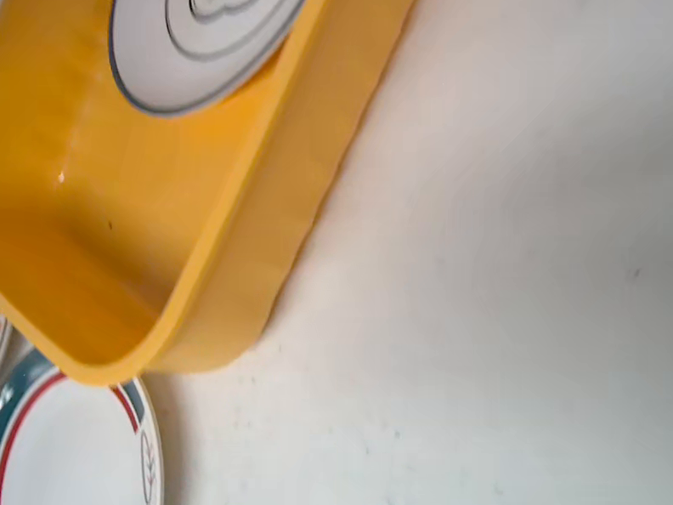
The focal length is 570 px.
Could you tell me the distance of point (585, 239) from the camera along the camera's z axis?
209 mm

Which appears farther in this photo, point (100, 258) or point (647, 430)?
point (100, 258)

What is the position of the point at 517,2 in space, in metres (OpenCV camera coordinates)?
(0.075, -0.095, 0.252)

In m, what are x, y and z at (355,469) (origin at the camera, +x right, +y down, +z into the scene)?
(0.008, 0.087, 0.233)

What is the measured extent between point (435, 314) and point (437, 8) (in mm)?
131

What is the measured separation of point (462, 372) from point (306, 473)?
0.083 m

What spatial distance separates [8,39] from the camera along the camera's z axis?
1.199 ft

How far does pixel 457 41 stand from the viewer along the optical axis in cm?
26.3

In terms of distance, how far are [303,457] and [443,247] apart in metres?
0.106

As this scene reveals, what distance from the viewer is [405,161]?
0.260 m

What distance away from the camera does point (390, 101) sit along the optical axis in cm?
27.3

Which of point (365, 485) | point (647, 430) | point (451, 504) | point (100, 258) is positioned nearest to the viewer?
point (647, 430)

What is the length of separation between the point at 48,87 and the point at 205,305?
24.1 cm

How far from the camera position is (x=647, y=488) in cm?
17.6

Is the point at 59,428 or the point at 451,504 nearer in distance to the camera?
the point at 451,504

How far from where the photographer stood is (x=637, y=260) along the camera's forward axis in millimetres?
198

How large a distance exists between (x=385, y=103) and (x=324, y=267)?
0.076 meters

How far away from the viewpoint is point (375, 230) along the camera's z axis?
259 mm

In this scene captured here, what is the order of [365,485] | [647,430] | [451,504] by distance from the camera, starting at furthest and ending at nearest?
[365,485], [451,504], [647,430]

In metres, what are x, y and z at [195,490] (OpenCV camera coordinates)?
(-0.071, 0.113, 0.276)

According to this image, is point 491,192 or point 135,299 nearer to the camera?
point 491,192

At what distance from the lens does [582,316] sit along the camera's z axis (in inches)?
7.96

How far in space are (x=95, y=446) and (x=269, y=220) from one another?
0.182m
